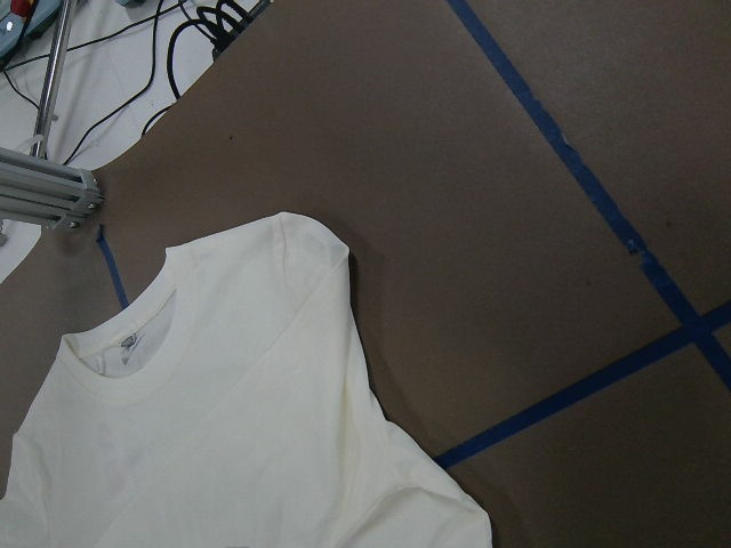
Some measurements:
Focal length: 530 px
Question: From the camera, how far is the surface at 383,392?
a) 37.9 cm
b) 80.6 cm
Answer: a

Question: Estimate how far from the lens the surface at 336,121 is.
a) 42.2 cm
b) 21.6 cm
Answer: a

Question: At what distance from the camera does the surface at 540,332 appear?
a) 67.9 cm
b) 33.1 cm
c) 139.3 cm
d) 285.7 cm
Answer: b

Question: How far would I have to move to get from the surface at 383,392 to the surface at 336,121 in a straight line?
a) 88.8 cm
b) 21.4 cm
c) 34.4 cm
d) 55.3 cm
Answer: b

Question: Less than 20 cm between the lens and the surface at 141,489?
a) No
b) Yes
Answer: a

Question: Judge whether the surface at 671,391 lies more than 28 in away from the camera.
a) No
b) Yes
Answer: a

